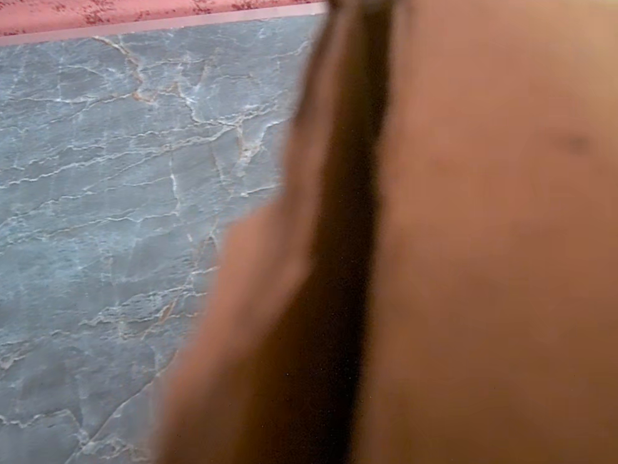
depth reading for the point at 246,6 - 293 mm
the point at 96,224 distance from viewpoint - 228 mm
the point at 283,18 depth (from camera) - 255 mm
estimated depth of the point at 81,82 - 270 mm
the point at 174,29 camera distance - 270 mm
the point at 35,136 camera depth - 261 mm
